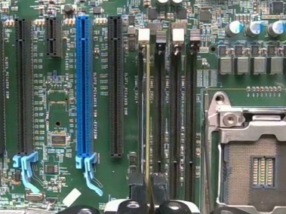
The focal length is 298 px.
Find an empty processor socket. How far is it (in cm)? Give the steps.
Location: (265, 166)
Edge pixels: (264, 136), (264, 212)
Apparent span = 212 - 136 = 76 px
Physical span ≈ 5.0 cm
Depth = focal length * physical span / apparent span = 298 * 5.0 / 76 = 19.6 cm
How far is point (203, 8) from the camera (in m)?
0.19
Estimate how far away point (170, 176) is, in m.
0.19
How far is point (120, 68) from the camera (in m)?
0.19
